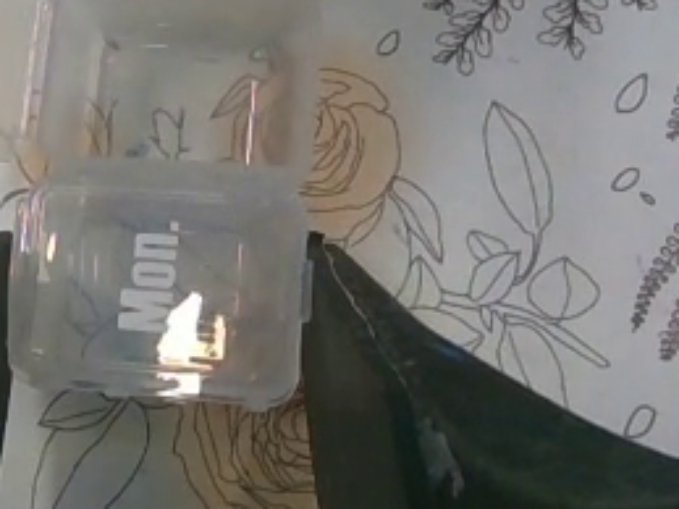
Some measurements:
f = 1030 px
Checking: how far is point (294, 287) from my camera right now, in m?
0.136
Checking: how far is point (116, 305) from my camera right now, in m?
0.134
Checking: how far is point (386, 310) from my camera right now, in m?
0.116
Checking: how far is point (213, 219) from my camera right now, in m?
0.136
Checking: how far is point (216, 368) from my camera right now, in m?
0.133
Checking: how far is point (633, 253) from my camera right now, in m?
0.158
